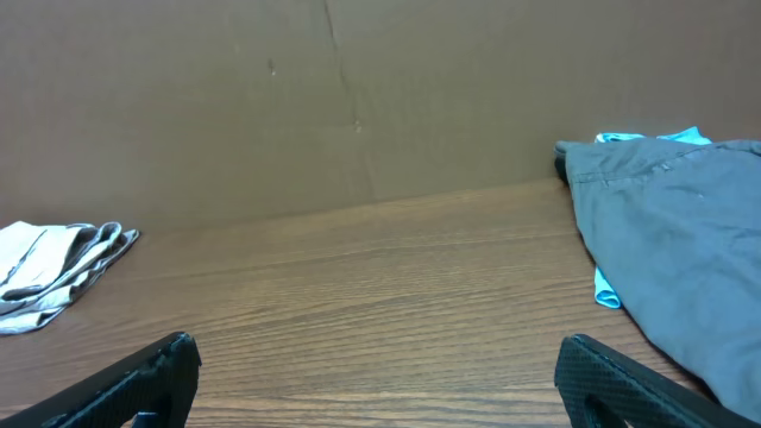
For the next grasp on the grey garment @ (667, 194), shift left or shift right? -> right
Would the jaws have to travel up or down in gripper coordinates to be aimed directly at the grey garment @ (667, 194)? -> down
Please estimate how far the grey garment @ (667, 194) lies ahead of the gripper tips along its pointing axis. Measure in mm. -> about 302mm
